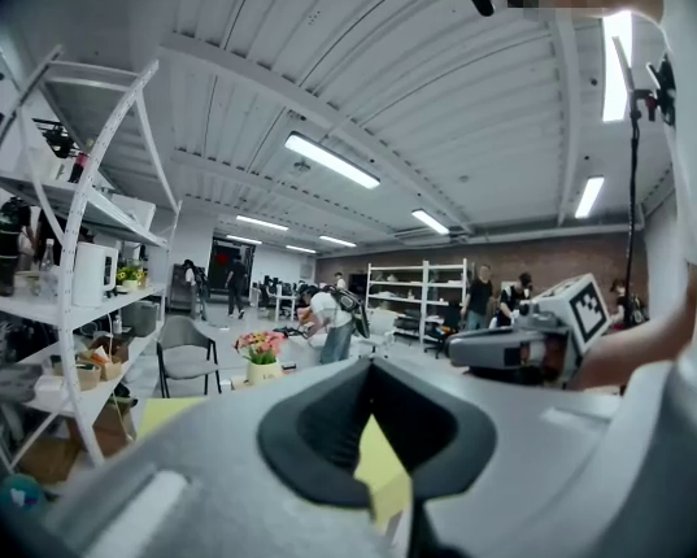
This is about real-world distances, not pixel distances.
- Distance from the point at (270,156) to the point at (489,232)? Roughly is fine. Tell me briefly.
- Somewhere around 15 feet.
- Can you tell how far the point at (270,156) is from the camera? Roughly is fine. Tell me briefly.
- 8 feet, roughly.
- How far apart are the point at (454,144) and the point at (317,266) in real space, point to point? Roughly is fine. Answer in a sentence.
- It's about 16 feet.
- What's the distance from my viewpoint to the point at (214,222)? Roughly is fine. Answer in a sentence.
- It's 16 feet away.
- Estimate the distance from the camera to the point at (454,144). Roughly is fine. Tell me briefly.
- Close to 6 feet.
